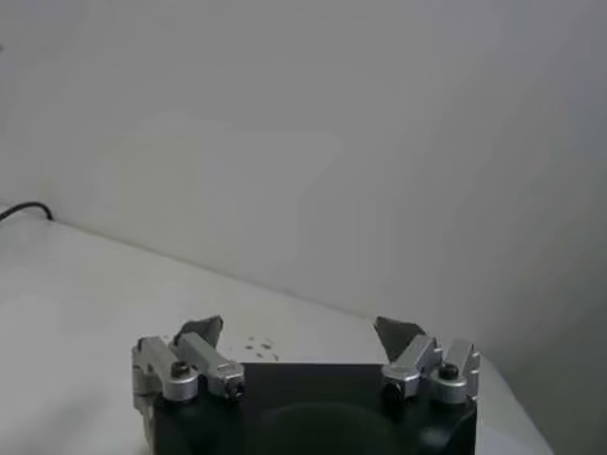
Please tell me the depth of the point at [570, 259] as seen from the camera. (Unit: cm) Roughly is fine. 51 centimeters
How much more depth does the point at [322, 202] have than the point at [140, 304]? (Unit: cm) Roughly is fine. 10 centimeters
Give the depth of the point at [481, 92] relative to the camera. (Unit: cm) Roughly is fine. 47 centimeters
